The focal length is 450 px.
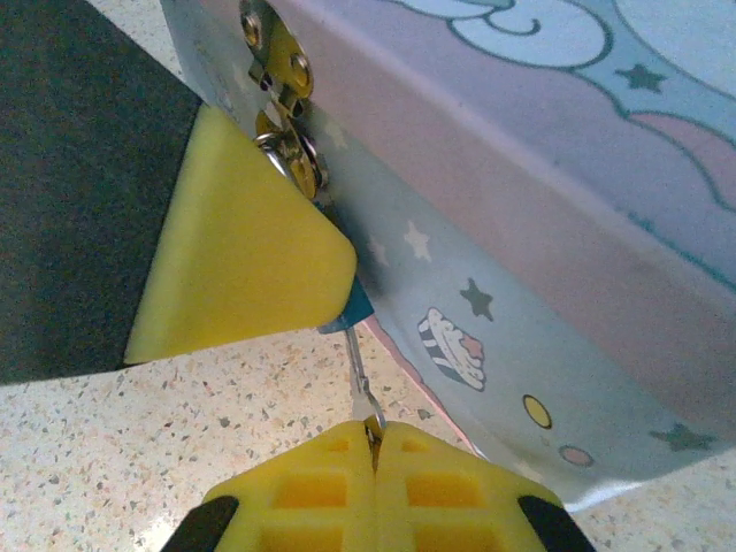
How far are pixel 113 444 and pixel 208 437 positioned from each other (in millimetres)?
40

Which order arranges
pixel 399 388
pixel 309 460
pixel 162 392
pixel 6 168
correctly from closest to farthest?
pixel 6 168 < pixel 309 460 < pixel 399 388 < pixel 162 392

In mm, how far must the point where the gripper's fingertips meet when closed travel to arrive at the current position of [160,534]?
105

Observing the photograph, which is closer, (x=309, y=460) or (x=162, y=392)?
(x=309, y=460)

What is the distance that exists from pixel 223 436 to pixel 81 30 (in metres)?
0.138

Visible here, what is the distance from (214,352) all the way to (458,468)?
0.124 metres

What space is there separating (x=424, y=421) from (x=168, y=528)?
3.69 inches

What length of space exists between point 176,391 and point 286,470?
0.377 ft

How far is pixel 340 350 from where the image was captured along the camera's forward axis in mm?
160

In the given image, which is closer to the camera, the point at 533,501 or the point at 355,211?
the point at 533,501

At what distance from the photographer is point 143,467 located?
0.161 m

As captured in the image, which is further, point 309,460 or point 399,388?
point 399,388

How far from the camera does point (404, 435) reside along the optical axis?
0.275ft

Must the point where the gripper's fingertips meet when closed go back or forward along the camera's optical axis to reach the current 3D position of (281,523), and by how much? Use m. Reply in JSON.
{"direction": "back", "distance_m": 0.034}

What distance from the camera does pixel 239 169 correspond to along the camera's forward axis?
2.42 inches

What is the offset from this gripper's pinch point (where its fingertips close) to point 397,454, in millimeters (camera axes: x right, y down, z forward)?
(3, -5, -16)

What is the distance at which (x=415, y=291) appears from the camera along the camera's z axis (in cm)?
8.1

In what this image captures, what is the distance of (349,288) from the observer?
85mm

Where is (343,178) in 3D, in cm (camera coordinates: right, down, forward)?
(-0.5, -1.9, 8.2)

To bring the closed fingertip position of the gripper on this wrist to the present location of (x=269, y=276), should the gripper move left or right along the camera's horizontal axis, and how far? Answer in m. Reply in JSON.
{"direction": "left", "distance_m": 0.017}

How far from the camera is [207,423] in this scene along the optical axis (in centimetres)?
16.1

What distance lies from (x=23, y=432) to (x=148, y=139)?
184 millimetres

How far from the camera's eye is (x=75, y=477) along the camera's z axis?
0.542 ft

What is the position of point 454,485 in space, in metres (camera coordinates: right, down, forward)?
(0.014, 0.033, 0.072)

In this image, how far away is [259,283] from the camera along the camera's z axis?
0.067 m

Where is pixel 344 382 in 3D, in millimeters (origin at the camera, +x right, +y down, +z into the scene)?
(-9, 35, 155)

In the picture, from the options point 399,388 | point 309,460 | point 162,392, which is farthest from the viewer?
point 162,392
